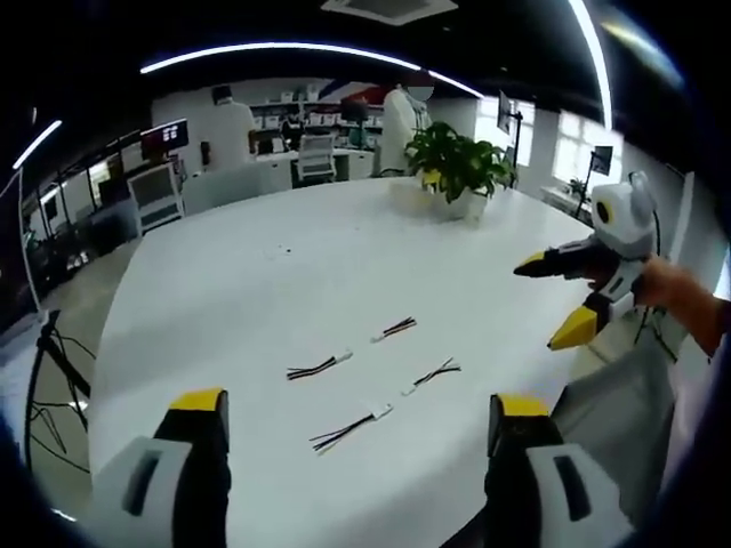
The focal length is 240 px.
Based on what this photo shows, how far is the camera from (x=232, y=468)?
0.170m

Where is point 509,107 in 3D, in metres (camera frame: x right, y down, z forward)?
(1.354, -1.626, 1.461)

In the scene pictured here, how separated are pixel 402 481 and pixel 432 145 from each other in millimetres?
802

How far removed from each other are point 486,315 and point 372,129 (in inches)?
223.43

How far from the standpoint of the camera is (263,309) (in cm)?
37.8

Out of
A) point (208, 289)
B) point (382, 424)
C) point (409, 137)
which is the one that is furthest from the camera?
point (409, 137)

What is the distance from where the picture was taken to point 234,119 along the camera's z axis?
1.769 m

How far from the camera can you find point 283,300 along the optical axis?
1.310 feet

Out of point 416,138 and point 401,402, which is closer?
point 401,402

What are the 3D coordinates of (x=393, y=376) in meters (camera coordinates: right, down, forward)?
(0.038, 0.116, 0.288)

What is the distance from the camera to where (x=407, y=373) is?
291mm

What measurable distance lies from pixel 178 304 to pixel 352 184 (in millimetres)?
984

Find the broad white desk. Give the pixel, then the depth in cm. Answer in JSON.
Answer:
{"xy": [229, 285], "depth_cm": 42.5}

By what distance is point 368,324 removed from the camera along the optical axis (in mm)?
362

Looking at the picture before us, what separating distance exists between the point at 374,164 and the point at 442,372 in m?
3.453

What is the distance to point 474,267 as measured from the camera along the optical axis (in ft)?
1.683

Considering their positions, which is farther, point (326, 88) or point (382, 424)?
point (326, 88)

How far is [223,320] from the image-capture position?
0.350 meters
